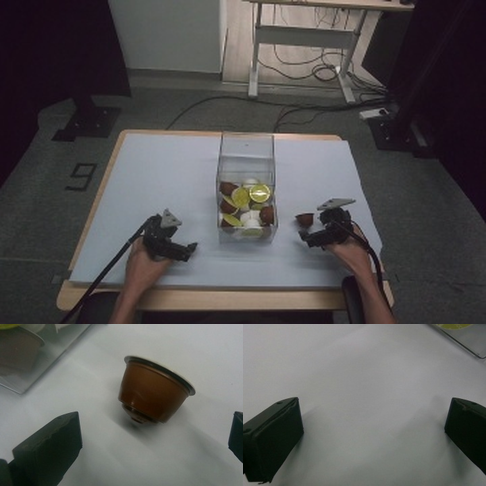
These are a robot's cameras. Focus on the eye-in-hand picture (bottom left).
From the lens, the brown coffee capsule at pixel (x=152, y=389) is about 3.4 inches away.
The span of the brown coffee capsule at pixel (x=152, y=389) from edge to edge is 1.6 inches.
